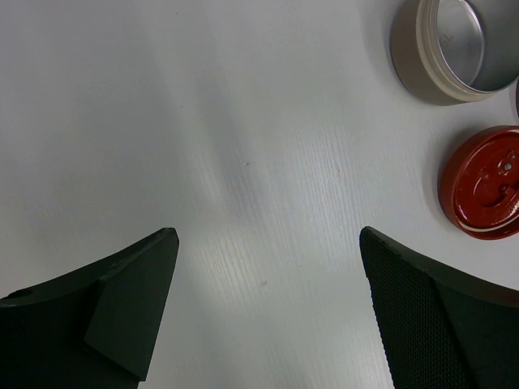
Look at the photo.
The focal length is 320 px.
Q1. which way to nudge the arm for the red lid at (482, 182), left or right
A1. Right

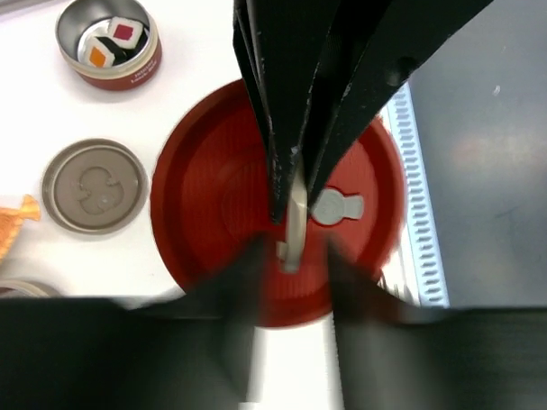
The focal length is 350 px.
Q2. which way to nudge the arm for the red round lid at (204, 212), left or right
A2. Left

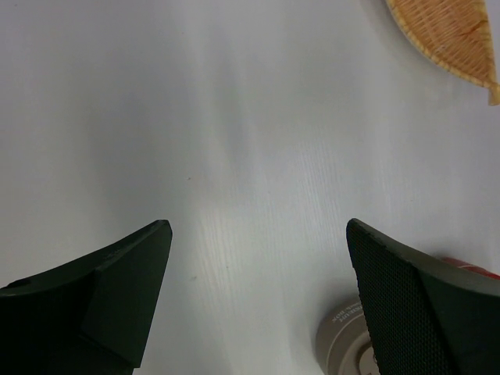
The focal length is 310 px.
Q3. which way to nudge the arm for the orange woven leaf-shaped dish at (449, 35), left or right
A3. Right

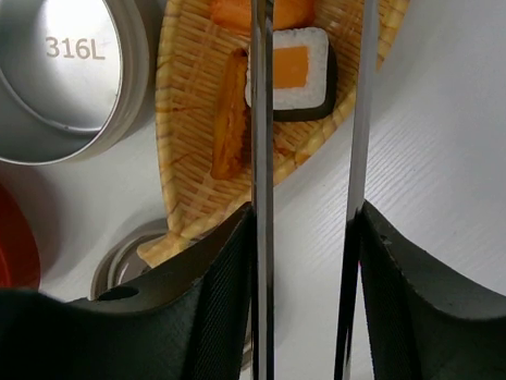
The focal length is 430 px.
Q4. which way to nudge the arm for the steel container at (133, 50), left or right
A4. Left

